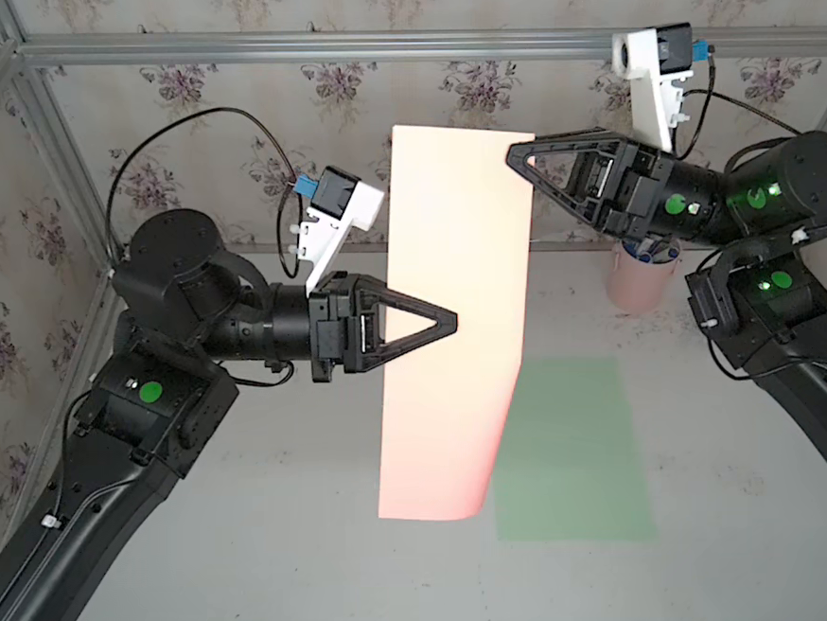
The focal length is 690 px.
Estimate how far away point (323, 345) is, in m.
0.47
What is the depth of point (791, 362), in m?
0.48
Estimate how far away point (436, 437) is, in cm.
53.3
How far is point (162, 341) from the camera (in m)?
0.48
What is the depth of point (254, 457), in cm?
96.7
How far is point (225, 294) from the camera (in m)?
0.47
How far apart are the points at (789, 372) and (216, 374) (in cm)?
40.0
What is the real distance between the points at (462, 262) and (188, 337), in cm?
19.9
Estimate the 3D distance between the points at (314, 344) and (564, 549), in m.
0.56
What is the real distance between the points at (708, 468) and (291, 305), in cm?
71.0
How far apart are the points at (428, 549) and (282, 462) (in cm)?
23.8
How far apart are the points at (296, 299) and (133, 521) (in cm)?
20.2
